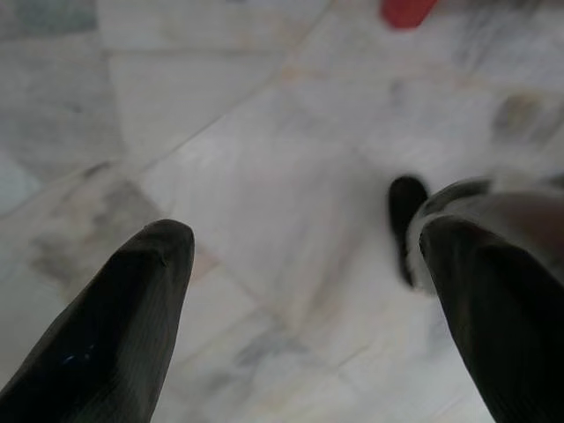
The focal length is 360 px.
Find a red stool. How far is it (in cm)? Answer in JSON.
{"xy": [402, 13], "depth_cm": 53.5}
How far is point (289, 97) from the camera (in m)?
0.623
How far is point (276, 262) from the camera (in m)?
0.663
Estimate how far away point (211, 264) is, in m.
0.684
